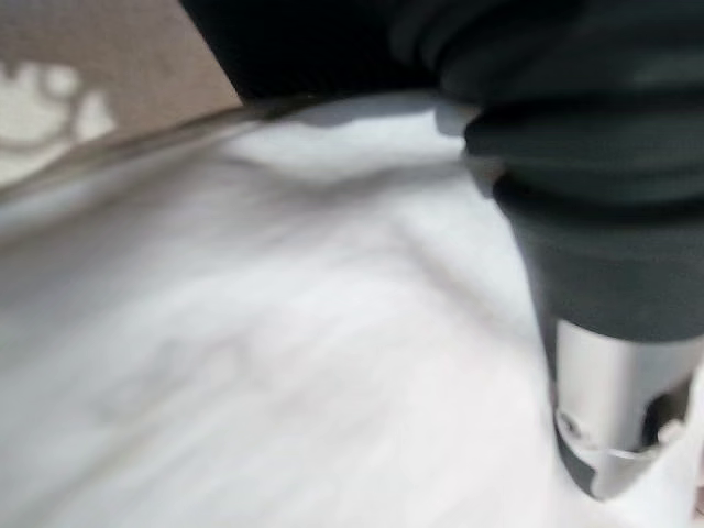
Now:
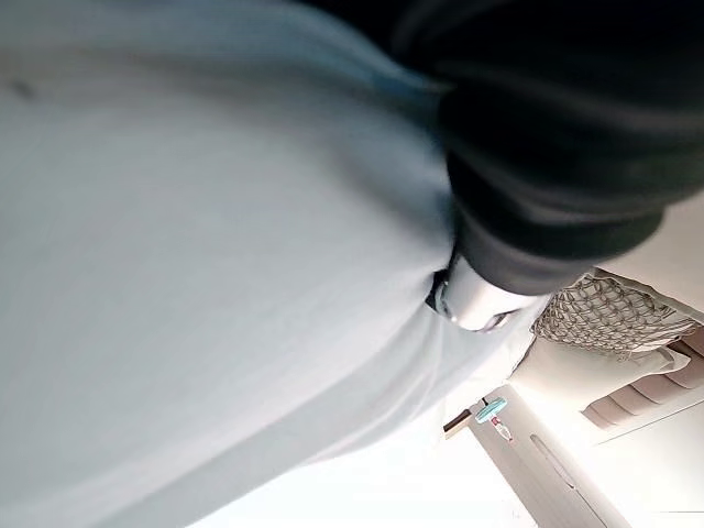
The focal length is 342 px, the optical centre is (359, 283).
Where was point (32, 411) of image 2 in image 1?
out of view
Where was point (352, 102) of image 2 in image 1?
moved
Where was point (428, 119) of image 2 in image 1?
moved
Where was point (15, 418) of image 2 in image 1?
out of view
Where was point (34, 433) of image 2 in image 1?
out of view
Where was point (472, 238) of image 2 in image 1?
on the gripper
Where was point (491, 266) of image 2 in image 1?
on the gripper
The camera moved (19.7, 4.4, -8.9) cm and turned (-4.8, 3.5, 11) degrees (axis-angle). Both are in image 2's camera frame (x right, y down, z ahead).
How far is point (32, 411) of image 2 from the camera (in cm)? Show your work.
In image 1: out of view, so can't triangulate
Depth by eye ≈ 9.1 cm
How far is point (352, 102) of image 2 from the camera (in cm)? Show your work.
In image 1: it moved, so can't triangulate
Depth by eye ≈ 8.7 cm
